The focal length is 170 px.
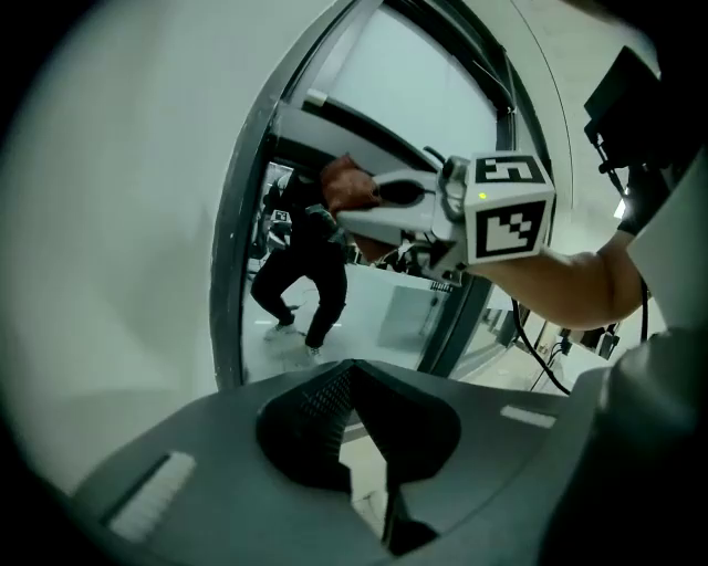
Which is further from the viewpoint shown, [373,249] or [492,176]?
[373,249]

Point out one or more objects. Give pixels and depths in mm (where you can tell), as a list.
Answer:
- glass (365, 315)
- cloth (344, 179): 157 mm

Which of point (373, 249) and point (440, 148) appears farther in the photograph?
point (440, 148)

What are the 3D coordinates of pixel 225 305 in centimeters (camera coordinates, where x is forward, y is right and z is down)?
(23.4, -21.2, 4.0)

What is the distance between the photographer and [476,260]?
121 millimetres

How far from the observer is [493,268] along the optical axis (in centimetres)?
16.4

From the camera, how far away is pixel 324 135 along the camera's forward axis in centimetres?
23.4

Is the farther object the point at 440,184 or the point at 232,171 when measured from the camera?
the point at 232,171

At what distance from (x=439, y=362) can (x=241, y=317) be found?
946mm

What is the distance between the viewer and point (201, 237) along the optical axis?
0.565 feet

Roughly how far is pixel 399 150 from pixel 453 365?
3.122 feet

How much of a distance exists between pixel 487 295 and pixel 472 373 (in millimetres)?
854

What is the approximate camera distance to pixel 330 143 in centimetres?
24.3

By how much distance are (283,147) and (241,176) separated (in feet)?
0.303

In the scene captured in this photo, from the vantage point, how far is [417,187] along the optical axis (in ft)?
0.508

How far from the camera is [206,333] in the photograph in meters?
0.219

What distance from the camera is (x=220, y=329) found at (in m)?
0.240

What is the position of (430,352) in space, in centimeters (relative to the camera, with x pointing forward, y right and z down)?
(85.3, 43.3, 40.1)
